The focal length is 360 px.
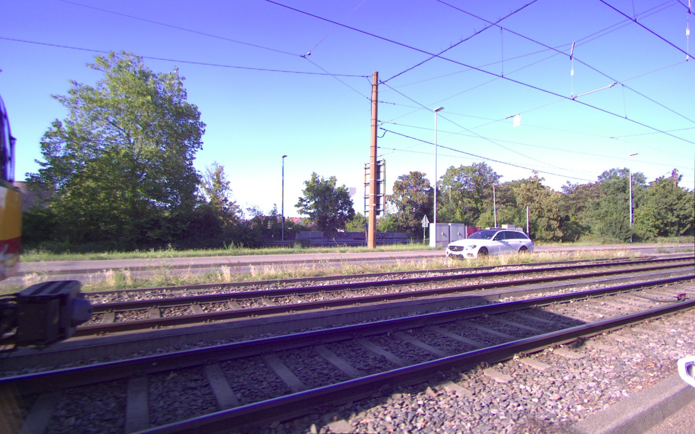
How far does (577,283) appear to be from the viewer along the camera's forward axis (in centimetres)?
910

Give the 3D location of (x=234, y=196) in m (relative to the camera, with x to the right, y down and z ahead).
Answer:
(-13.95, -2.68, 43.10)

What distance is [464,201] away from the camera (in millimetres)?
69578

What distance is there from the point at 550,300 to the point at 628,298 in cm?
207

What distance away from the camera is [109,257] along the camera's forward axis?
43.0 ft

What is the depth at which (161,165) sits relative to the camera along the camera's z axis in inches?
1025

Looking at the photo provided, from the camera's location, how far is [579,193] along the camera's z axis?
66.1 metres

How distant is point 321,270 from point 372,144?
47.9ft

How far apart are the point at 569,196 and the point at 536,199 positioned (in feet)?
85.2

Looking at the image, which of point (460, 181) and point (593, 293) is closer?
point (593, 293)

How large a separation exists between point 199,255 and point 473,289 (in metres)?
11.2

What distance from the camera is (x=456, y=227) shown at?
25.9m

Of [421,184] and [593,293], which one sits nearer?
[593,293]

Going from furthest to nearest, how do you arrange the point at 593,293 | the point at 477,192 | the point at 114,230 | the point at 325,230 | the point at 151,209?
the point at 477,192, the point at 325,230, the point at 151,209, the point at 114,230, the point at 593,293

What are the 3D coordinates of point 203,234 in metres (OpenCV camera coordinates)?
(-12.03, 1.19, 29.27)

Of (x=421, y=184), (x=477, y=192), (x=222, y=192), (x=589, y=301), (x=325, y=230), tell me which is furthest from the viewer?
(x=477, y=192)

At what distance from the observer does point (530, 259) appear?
13875mm

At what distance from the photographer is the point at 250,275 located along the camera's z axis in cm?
893

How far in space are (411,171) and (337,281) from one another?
41014 millimetres

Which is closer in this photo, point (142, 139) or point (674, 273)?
point (674, 273)

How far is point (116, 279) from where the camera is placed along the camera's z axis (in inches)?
311

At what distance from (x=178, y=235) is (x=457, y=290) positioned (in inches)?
1023

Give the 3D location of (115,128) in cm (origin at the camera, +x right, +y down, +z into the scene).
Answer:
(-1722, -642, 2612)
